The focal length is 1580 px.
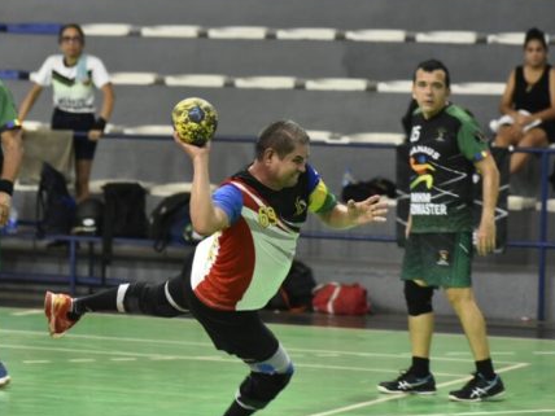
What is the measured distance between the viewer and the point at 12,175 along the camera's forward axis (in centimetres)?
989

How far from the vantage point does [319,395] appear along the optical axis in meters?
10.1

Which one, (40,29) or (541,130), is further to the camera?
(40,29)

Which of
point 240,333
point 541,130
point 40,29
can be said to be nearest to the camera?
point 240,333

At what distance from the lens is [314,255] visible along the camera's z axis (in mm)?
16798

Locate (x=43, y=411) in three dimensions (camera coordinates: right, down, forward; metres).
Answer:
(-1.36, 1.18, 9.17)

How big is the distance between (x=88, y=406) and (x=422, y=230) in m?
2.49

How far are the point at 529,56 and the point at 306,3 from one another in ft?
14.7

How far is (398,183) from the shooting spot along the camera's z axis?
14933mm

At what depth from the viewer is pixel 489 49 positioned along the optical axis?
18.6m

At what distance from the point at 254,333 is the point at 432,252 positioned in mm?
2747

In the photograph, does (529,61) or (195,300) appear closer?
(195,300)

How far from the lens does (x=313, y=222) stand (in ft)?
56.0

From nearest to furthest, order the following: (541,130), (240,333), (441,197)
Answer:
(240,333) < (441,197) < (541,130)

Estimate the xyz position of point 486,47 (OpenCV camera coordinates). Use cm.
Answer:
(247, -190, 1867)

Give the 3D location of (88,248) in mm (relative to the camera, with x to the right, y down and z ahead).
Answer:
(-2006, 427, 16821)

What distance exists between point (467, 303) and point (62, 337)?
14.3 feet

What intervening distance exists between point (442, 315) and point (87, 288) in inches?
151

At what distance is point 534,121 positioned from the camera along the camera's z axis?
16.3 meters

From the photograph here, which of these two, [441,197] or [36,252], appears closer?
[441,197]

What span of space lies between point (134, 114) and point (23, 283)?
2.98 metres

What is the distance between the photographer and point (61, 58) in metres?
17.4

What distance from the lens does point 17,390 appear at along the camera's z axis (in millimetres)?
9995
